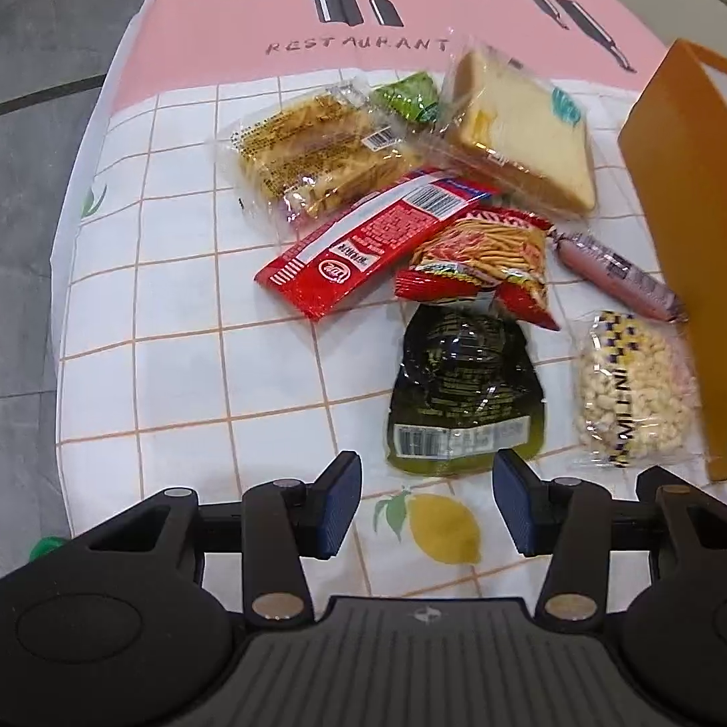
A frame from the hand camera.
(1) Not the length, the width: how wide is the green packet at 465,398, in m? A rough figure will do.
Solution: 0.07 m
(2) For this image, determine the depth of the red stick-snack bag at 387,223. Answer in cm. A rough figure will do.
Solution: 27 cm
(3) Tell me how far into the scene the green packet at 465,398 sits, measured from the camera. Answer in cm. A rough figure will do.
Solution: 23 cm
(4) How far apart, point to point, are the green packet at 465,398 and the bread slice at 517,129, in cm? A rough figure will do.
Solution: 18 cm
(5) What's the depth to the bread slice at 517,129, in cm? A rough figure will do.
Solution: 30 cm
